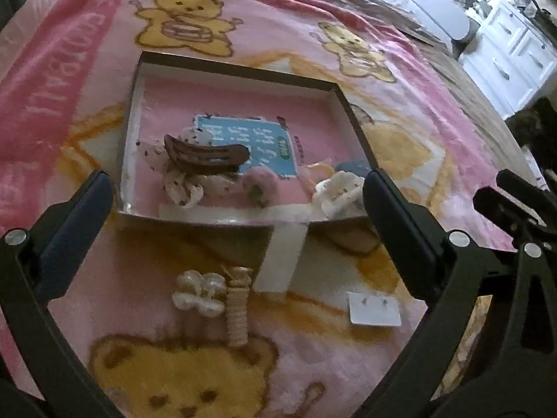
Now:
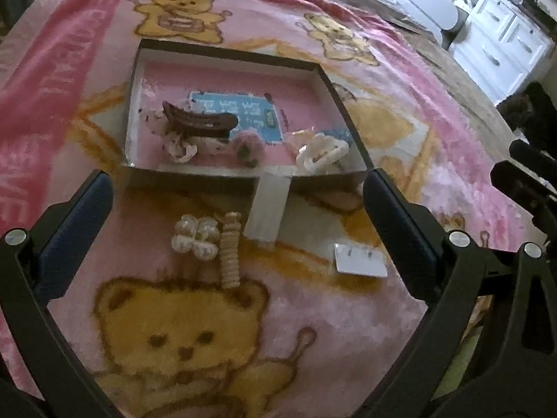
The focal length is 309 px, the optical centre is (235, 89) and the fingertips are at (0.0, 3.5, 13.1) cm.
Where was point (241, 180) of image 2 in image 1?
[253, 228]
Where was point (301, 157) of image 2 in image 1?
[319, 197]
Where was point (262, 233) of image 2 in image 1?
[273, 284]
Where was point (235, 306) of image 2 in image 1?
[242, 363]
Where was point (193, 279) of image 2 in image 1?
[197, 337]
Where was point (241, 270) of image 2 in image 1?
[249, 327]
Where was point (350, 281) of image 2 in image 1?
[363, 332]
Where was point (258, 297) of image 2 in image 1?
[267, 354]
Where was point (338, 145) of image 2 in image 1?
[358, 183]
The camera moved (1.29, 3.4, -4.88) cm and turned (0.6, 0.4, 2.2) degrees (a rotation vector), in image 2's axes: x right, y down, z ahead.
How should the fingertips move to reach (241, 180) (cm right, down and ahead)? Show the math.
Same point in image 1: (253, 228)
Lens distortion: too large to triangulate
Depth ≈ 29.9 cm
Right of the camera ≈ 0.6 cm
Down from the camera ≈ 9.0 cm
Offset = (right, down, depth) - fingertips = (0.6, 9.0, 29.9) - (0.0, 3.5, 13.1) = (0.6, 5.5, 16.8) cm
Is that point where the fingertips would close? no
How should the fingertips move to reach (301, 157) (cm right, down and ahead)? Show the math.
Same point in image 1: (319, 197)
Lens distortion: too large to triangulate
Depth ≈ 34.6 cm
Right of the camera ≈ 7.6 cm
Down from the camera ≈ 7.9 cm
Offset = (right, down, depth) - fingertips = (7.6, 7.9, 34.6) - (0.0, 3.5, 13.1) = (7.6, 4.4, 21.5) cm
Is that point where the fingertips would close? no
